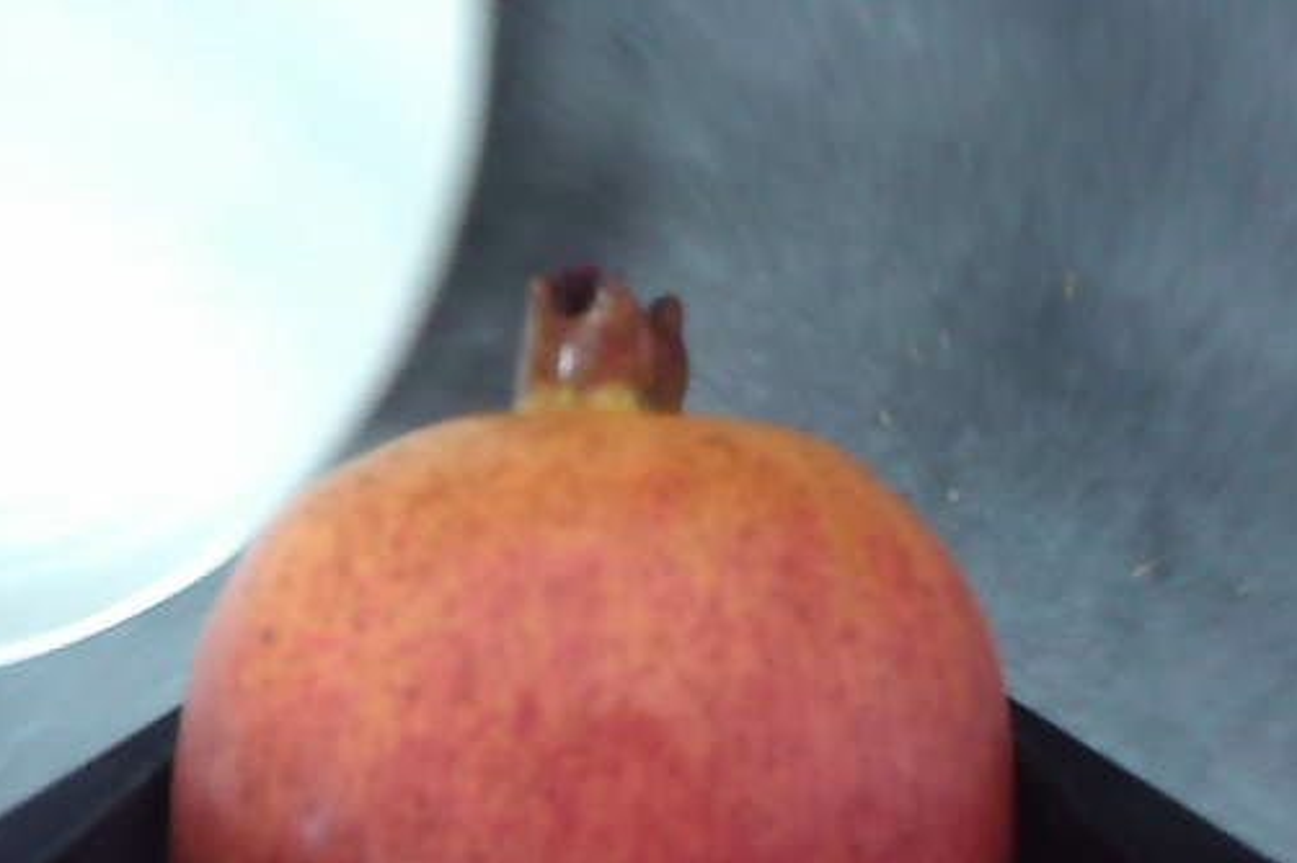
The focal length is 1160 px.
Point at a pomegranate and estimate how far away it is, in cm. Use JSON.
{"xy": [598, 760], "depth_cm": 7.7}
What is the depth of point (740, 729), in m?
0.079
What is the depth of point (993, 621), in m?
0.187
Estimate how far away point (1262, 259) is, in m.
0.174
